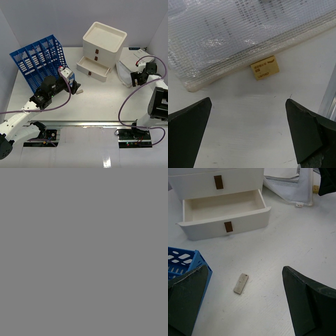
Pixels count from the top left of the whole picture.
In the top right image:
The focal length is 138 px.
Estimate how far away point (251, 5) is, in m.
0.153
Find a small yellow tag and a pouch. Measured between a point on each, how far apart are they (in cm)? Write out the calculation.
Small yellow tag: pixel (264, 67), depth ≈ 17.1 cm
Pouch: pixel (239, 38), depth ≈ 16.4 cm
Difference in the image plane ≈ 4.5 cm
Depth difference = 17.1 − 16.4 = 0.7 cm
Straight-line distance = √(difference in the image plane² + depth difference²) = √(4.5² + 0.7²) = 4.6 cm
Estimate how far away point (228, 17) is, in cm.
15.5
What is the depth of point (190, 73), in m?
0.173
